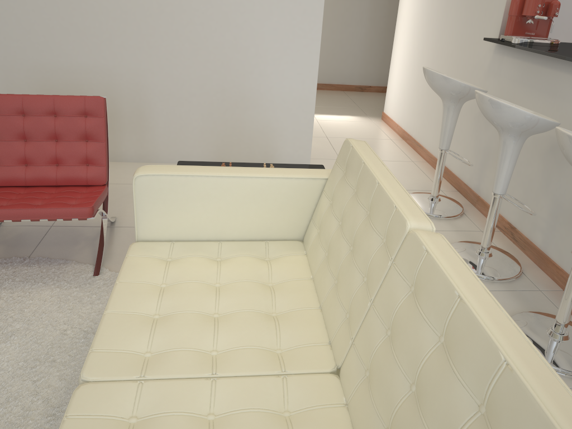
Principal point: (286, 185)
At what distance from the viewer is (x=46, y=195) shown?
263 cm

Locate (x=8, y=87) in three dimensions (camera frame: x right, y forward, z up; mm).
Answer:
(-2145, 3824, 757)

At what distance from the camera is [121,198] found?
349 cm

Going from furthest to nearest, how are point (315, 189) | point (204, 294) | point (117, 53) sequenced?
point (117, 53), point (315, 189), point (204, 294)

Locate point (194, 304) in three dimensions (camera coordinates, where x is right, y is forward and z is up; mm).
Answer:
(-314, 1689, -408)

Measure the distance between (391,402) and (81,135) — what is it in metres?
2.32

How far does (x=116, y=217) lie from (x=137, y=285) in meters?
1.55

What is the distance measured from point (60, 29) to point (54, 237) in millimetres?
1705

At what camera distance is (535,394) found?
751 mm

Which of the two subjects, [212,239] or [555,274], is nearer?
[212,239]

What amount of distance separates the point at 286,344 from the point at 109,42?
3.05 metres

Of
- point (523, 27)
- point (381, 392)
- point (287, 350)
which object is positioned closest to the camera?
point (381, 392)

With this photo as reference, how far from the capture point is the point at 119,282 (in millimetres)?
1784

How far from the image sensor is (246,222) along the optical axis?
2.09m

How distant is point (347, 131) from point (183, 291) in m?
3.99

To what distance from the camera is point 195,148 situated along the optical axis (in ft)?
13.7

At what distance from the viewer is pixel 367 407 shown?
1.21 meters

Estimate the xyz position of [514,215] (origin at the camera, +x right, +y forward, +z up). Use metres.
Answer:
(1.50, 3.24, -0.20)

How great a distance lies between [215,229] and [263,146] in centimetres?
219

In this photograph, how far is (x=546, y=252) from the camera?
2.91 metres

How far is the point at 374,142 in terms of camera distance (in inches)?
203

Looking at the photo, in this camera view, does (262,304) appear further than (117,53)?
No

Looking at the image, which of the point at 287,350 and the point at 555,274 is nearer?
the point at 287,350
